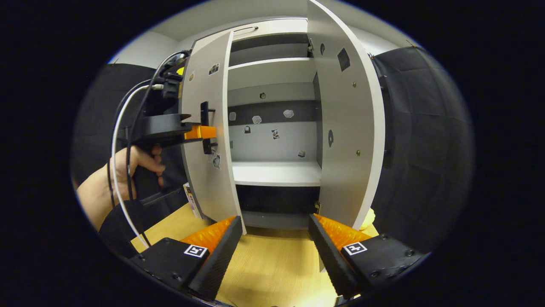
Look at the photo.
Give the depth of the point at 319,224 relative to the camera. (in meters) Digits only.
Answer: 0.116
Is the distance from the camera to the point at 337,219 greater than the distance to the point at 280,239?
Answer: No
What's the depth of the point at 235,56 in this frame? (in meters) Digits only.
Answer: 0.495
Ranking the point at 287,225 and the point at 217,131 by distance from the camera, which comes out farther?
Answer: point at 287,225
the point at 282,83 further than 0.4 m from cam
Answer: Yes
